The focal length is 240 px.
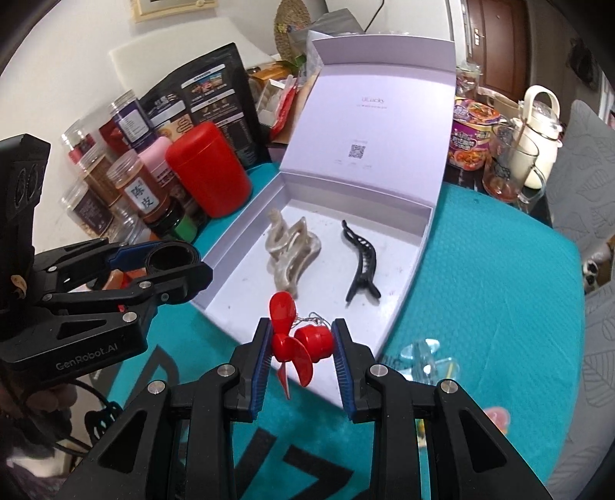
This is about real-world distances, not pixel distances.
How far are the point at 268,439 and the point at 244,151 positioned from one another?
1.486 ft

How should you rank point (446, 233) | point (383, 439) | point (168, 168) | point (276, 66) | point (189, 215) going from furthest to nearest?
1. point (276, 66)
2. point (189, 215)
3. point (168, 168)
4. point (446, 233)
5. point (383, 439)

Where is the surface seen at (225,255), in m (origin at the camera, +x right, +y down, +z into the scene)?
(-0.102, -0.009, 0.300)

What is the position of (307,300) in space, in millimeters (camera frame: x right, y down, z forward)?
(5, 44, 270)

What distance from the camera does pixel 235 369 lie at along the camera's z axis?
0.07 m

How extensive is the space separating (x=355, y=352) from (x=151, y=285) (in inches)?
4.07

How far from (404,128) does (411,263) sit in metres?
0.17

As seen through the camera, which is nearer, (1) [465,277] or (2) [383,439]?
(2) [383,439]

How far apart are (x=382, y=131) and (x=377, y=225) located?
125mm

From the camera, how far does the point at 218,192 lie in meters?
0.36

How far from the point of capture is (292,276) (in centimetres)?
26.7

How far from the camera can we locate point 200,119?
13.42 inches

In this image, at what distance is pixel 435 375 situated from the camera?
0.19 m

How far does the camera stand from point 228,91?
31.3cm

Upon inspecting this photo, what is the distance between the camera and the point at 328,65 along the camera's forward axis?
0.984ft

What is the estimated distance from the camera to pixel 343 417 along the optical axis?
191mm

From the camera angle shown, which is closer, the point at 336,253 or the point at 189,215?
the point at 336,253
